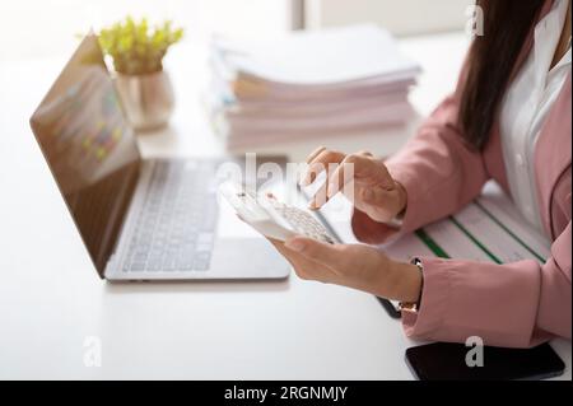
**Question:** Looking at the picture, what's the actual width of the white plant pot at (147, 99)?
[1] 4.8 cm [2] 9.8 cm
**Answer:** [2]

**Question:** Looking at this photo, what's the depth of the white plant pot at (147, 99)?
[1] 129.5 cm [2] 64.3 cm
**Answer:** [1]

**Question:** Work out how far the white calculator at (273, 214) is from the camera's viewpoint.
[1] 88.2 cm [2] 938.9 cm [3] 194.0 cm [4] 426.8 cm
**Answer:** [1]

**Question:** Please report the distance between the lens and the laptop keyboard at (176, 220).
[1] 55.6 cm [2] 109.8 cm
**Answer:** [2]

**Question:** Straight-line distance, the white plant pot at (147, 99) to the white calculator at (273, 214)?
[1] 12.4 cm [2] 47.9 cm [3] 24.4 cm [4] 6.3 cm
**Answer:** [2]

